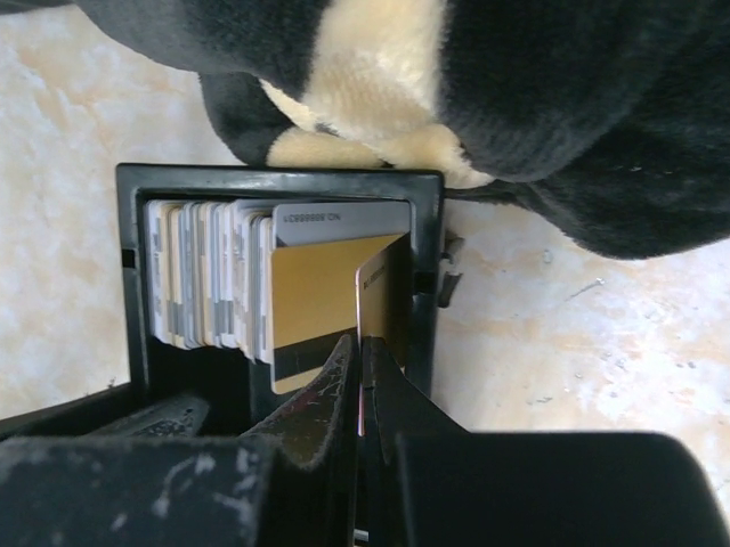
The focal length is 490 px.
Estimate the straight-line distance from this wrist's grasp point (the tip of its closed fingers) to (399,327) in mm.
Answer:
15

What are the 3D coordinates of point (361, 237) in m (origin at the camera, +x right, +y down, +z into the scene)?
(-0.001, -0.012, 0.171)

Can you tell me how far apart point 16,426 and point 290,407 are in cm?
14.3

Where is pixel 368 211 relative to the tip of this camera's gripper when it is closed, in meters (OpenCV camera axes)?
(0.001, -0.042, 0.017)

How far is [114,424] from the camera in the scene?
0.186m

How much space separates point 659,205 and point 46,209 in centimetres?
30.9

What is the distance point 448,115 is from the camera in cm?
9.4

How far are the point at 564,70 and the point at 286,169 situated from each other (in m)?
0.104

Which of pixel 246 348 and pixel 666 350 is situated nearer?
pixel 246 348

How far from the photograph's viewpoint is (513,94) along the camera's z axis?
0.085m

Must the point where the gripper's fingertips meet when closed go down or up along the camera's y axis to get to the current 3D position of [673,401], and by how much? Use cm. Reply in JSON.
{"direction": "down", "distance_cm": 3.6}

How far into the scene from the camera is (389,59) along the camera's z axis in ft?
0.284

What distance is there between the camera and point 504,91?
3.35 inches

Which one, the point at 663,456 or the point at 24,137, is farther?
the point at 24,137

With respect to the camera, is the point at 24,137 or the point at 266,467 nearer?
the point at 266,467

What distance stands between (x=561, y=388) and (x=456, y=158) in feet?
0.460

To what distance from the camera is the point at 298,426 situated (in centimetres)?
8.0

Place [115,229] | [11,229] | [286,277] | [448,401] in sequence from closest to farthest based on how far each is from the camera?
[286,277] → [448,401] → [115,229] → [11,229]

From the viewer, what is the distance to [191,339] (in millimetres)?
190

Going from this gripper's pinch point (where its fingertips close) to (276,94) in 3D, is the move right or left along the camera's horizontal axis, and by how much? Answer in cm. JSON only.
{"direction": "left", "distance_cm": 2.8}

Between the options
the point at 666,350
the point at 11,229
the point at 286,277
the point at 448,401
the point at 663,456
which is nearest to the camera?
the point at 663,456

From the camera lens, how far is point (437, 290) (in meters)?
0.158

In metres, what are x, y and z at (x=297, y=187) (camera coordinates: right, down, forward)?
(-0.022, -0.028, 0.164)

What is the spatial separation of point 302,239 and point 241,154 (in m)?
0.045

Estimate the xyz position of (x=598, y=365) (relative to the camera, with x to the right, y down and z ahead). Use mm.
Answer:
(106, 42, 220)

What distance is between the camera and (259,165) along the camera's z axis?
176mm

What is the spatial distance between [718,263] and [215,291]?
0.664ft
